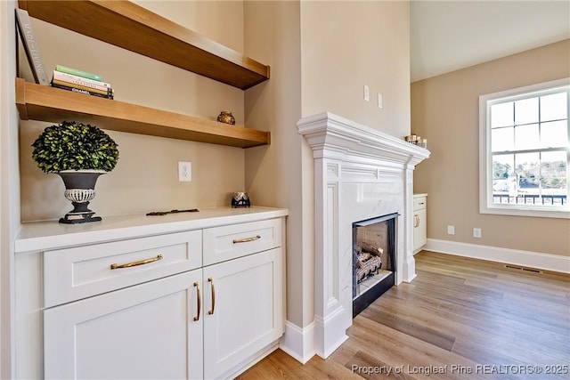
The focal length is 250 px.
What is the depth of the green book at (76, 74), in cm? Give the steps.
Edge pixels: (55, 67), (102, 79)
Physical span ≈ 20.1 cm
Apparent span = √((102 - 55)² + (79 - 67)²) = 49 px
Distance from the camera = focal length × physical span / apparent span = 250 × 20.1 / 49 = 102.6 cm
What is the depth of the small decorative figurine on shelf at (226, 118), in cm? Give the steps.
Edge pixels: (217, 116), (235, 120)
Physical span ≈ 11.9 cm
Apparent span = √((235 - 217)² + (120 - 116)²) = 18 px
Distance from the camera = focal length × physical span / apparent span = 250 × 11.9 / 18 = 165.3 cm
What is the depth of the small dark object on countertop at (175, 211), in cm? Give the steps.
Edge pixels: (145, 214), (198, 209)
Physical span ≈ 29.8 cm
Apparent span = √((198 - 145)² + (214 - 209)²) = 53 px
Distance from the camera = focal length × physical span / apparent span = 250 × 29.8 / 53 = 140.6 cm
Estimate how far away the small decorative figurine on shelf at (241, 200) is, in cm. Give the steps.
Edge pixels: (230, 200), (250, 200)
Physical span ≈ 13.1 cm
Apparent span = 250 - 230 = 20 px
Distance from the camera = focal length × physical span / apparent span = 250 × 13.1 / 20 = 163.8 cm
